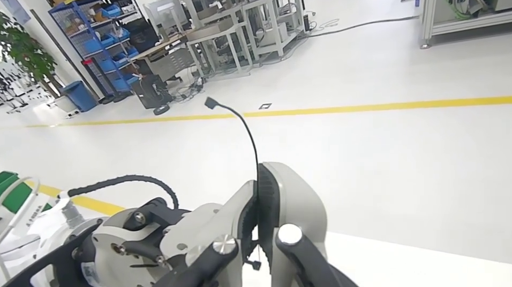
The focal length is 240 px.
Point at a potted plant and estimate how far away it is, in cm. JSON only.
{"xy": [6, 32], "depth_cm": 445.3}
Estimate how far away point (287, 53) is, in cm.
385.2
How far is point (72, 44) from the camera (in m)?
4.738
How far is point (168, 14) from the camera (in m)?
3.787
